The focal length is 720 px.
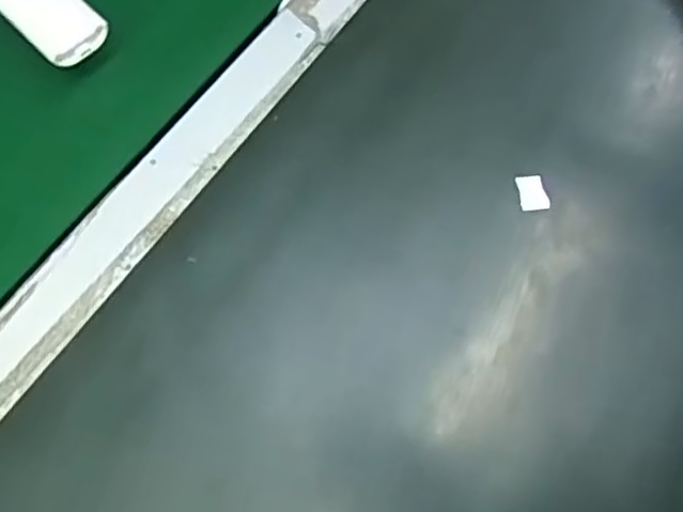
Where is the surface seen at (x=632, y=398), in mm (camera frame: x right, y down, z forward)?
(236, 112, 592)

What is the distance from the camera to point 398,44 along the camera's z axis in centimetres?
43.6

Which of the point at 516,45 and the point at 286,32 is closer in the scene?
the point at 286,32

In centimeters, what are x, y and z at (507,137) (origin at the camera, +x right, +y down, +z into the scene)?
(12.3, -8.9, 52.0)

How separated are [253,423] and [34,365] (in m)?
0.248

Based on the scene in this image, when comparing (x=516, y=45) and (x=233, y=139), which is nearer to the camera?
(x=233, y=139)

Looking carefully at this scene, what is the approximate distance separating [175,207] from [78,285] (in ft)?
0.188

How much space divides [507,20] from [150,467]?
1.285 feet

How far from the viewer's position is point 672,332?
0.574m

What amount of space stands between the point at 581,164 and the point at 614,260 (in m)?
0.089

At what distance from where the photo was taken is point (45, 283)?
1.162 feet

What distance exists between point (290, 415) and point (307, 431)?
1.8cm

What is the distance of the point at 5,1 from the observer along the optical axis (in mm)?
390

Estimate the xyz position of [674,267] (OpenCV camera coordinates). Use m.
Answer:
(0.260, 0.008, 0.554)

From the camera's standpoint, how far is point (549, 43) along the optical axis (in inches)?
17.96

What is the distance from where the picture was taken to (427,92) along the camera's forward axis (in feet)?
1.595

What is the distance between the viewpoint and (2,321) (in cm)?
35.1

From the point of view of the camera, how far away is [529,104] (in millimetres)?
498

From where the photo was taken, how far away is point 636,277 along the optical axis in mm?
566

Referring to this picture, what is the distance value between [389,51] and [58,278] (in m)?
0.229
